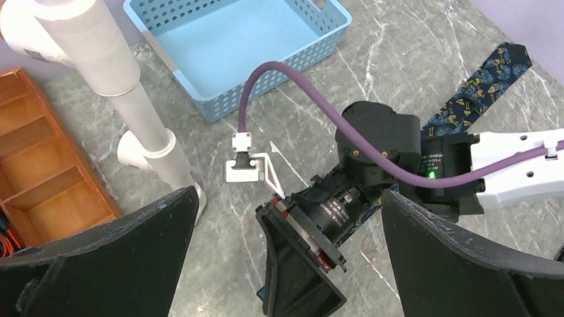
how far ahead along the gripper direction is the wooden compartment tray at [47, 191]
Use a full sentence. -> Depth-wise, along the approach, the wooden compartment tray at [47, 191] lies in front of the fingers by 14 centimeters.
